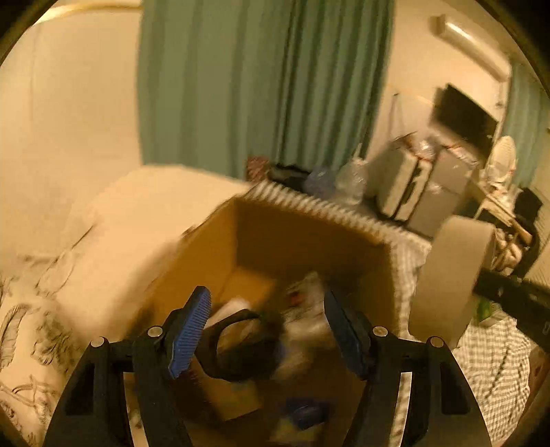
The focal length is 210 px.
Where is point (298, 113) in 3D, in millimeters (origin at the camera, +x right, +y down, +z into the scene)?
(293, -1154, 1776)

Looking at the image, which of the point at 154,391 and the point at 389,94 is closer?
the point at 154,391

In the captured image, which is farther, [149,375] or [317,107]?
[317,107]

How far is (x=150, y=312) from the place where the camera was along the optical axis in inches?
6.75

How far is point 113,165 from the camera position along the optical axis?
0.476 meters

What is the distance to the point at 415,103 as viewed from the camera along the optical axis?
125.9 cm

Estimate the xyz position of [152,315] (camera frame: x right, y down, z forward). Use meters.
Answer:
(-0.112, 0.079, 0.175)

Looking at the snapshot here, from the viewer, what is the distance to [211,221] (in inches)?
10.00

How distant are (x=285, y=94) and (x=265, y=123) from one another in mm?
370

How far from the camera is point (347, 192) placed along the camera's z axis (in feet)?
4.887

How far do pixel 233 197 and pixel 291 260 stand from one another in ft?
0.415

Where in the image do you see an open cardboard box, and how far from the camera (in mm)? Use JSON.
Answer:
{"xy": [309, 237], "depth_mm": 285}

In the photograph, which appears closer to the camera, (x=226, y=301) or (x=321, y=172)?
(x=226, y=301)

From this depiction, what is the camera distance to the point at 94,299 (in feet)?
0.870

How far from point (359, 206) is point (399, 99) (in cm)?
109.5

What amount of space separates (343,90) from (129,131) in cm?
180.4

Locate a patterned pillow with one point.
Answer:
(30, 329)

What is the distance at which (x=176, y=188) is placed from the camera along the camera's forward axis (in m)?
0.524

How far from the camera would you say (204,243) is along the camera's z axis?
0.820 ft
